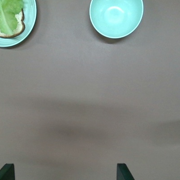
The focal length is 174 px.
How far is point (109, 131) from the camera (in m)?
0.553
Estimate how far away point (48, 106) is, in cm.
54.7
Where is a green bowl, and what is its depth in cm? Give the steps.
Pixel: (116, 14)
Opposite edges: (89, 15), (142, 15)
Span in pixels = 142 − 89 = 53 px
Actual span ≈ 13.5 cm
Depth = focal length × actual span / span in pixels = 174 × 13.5 / 53 = 44.3 cm
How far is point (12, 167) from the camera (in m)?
0.147
